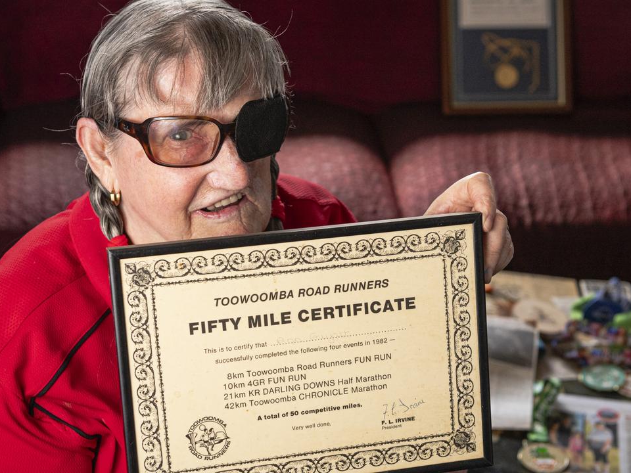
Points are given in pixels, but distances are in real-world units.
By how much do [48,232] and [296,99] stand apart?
158cm

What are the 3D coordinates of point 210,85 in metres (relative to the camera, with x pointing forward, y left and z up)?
(0.98, 0.14, 0.19)

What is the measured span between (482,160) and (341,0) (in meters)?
0.77

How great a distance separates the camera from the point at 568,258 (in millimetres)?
2124

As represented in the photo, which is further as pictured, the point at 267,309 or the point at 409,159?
the point at 409,159

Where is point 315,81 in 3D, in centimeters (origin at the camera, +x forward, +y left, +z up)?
(259, 0, 53)

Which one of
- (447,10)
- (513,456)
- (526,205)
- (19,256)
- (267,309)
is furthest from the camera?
(447,10)

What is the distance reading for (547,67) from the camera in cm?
254

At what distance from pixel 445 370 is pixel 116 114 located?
21.5 inches

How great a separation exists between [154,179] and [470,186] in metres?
0.43

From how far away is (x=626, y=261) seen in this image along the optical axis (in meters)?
2.11

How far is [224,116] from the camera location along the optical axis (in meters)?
1.00

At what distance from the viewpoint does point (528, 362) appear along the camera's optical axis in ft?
5.26

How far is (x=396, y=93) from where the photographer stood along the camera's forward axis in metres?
2.63

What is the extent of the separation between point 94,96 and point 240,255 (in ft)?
1.15

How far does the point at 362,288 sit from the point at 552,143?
157 cm

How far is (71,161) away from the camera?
220 cm

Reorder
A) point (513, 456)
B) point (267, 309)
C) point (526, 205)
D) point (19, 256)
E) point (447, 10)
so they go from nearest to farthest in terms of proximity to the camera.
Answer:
point (267, 309) < point (19, 256) < point (513, 456) < point (526, 205) < point (447, 10)

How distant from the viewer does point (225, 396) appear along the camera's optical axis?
0.90m

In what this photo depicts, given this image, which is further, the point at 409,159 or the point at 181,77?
the point at 409,159

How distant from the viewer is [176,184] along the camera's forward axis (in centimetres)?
102

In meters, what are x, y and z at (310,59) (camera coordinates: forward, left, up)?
(2.57, 0.02, 0.60)

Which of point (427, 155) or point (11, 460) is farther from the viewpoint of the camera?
point (427, 155)
